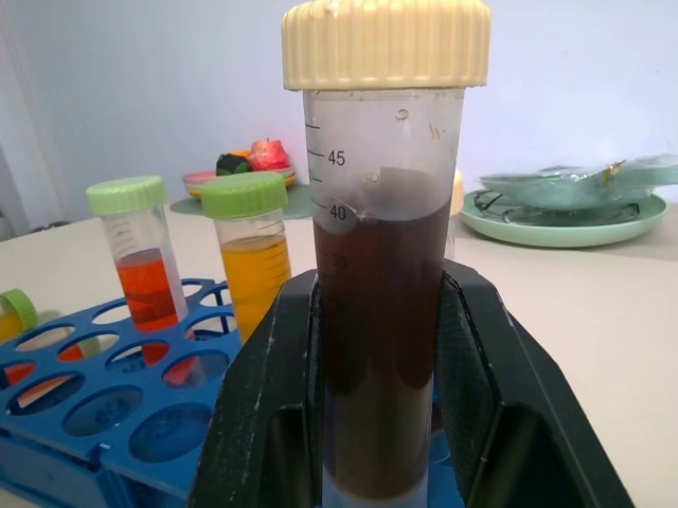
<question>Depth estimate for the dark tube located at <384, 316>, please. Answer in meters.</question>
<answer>0.076 meters</answer>
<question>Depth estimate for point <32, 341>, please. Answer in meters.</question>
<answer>0.224 meters</answer>
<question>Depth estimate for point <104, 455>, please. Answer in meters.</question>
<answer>0.133 meters</answer>
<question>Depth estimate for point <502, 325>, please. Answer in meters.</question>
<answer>0.068 meters</answer>
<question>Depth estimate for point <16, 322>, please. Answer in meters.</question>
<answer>0.317 meters</answer>
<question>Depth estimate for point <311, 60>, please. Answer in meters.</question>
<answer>0.065 meters</answer>
